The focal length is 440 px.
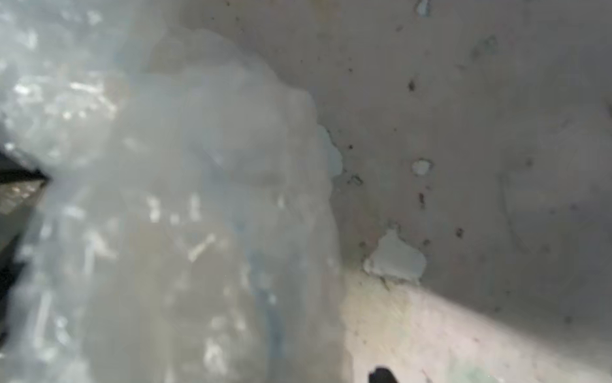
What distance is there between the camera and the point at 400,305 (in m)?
0.12

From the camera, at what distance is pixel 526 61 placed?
0.307ft

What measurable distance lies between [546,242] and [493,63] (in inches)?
1.56

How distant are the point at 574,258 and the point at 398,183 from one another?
41 millimetres

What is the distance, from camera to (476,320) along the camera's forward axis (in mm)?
117

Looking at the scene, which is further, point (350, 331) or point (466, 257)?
point (350, 331)

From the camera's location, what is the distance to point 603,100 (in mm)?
91

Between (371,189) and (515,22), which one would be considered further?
(371,189)

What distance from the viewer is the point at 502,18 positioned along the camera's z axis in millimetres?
93

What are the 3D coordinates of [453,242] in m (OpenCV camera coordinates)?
(0.036, 0.011, 0.113)

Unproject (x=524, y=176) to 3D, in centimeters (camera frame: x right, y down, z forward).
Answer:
(4.9, -0.4, 10.1)

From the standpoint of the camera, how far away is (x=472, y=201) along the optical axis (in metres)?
0.11

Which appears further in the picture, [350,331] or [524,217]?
[350,331]

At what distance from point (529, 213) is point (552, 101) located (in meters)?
0.02

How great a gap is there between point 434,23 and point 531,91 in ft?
0.08

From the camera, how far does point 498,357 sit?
0.387 feet

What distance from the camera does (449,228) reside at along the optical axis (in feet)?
0.37
